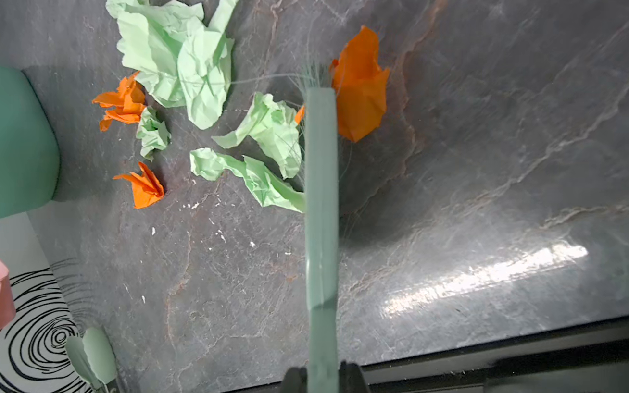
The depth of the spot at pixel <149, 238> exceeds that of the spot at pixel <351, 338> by 15.3 centimetres.
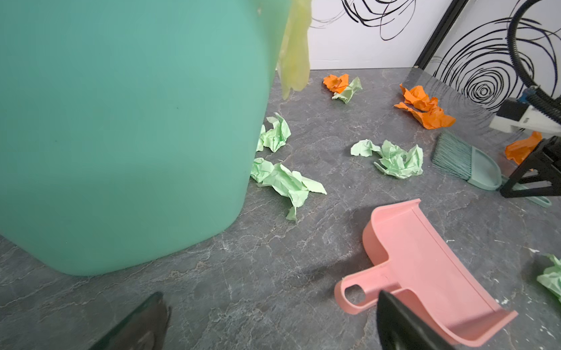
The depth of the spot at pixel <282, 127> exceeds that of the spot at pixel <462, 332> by 13.2 centimetres.
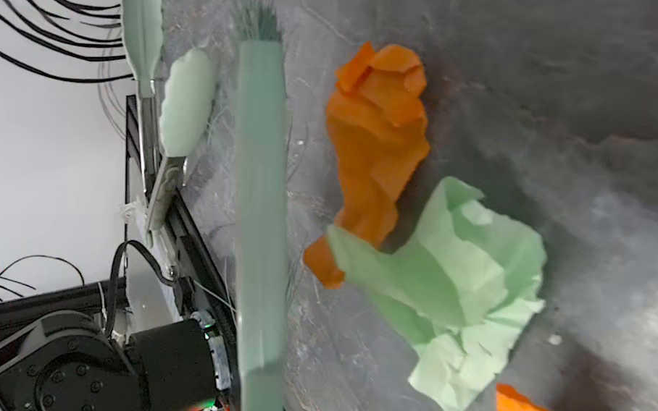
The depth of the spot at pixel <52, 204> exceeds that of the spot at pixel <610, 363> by 42.9 centimetres.
